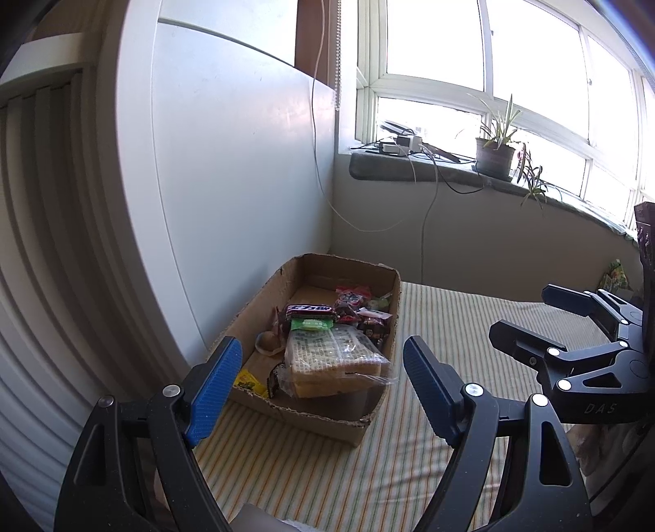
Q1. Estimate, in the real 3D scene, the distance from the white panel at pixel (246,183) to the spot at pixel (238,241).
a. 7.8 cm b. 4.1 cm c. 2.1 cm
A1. a. 7.8 cm

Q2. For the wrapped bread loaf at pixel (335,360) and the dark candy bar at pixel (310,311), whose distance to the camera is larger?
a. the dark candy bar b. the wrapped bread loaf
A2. a. the dark candy bar

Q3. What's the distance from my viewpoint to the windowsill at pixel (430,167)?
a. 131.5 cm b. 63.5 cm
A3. b. 63.5 cm

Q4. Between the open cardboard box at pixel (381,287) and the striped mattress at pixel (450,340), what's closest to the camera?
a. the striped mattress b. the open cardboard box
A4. a. the striped mattress

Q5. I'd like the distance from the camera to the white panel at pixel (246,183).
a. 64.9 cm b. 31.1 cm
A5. b. 31.1 cm

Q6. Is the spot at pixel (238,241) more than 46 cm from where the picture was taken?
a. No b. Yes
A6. a. No

